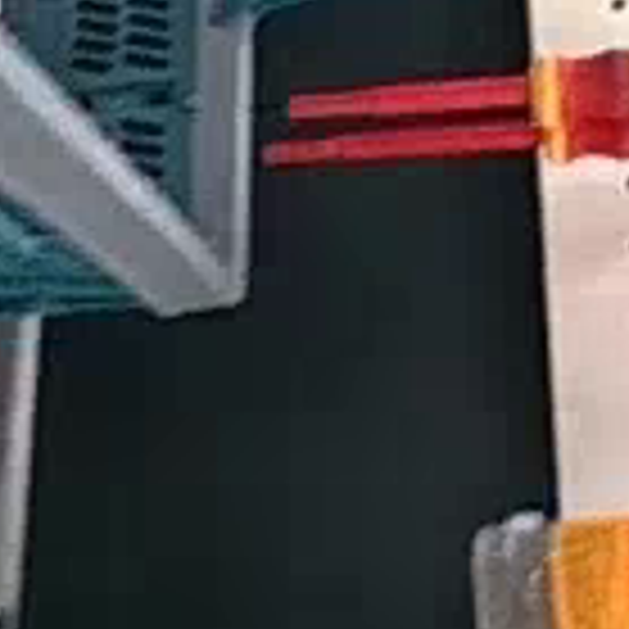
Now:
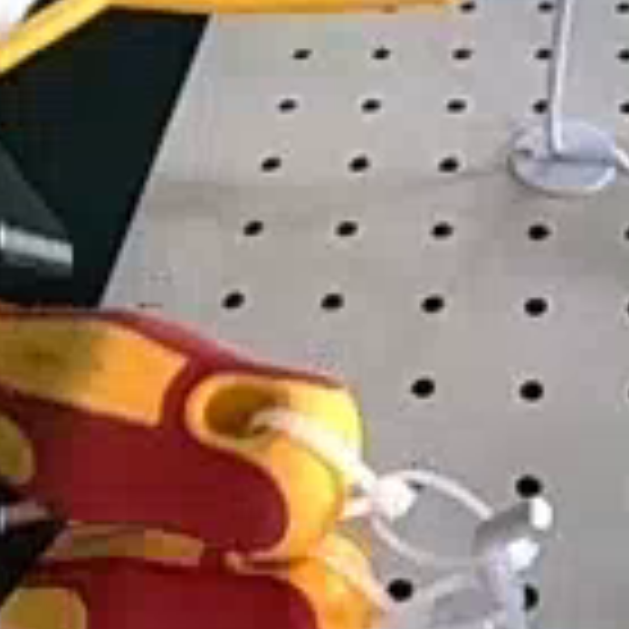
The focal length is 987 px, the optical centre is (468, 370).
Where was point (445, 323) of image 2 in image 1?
out of view
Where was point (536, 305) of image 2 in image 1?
out of view
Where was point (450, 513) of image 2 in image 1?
out of view
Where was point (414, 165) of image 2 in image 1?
out of view
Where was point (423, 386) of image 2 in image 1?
out of view
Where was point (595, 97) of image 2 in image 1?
out of view
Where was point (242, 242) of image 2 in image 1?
out of view
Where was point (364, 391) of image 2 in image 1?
out of view
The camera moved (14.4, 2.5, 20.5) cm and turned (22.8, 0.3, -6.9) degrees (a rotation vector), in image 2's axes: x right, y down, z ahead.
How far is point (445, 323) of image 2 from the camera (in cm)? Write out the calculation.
Match in image 1: out of view, so can't triangulate
Estimated depth ≈ 27.6 cm
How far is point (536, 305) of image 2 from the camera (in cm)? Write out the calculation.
Match in image 1: out of view, so can't triangulate
Estimated depth ≈ 28.0 cm
